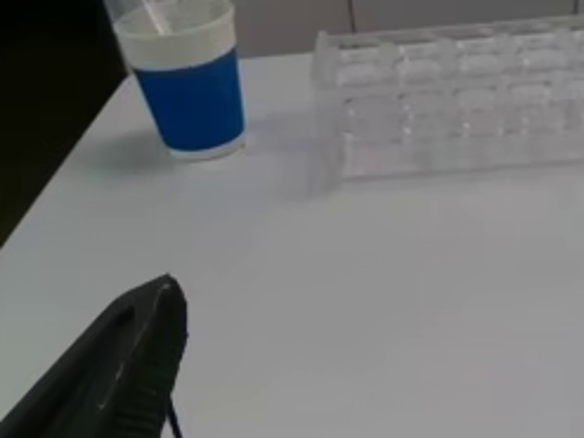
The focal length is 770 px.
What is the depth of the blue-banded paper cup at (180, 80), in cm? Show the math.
Physical size ≈ 10.8 cm
Edge pixels: (171, 1), (189, 159)
Size in pixels = sqrt((189 - 171)^2 + (159 - 1)^2) = 159 px
Distance from the camera = focal length * physical size / size in pixels = 770 * 10.8 / 159 = 52.3 cm
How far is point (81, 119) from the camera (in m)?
2.58
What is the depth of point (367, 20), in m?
1.35
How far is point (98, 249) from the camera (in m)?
0.46
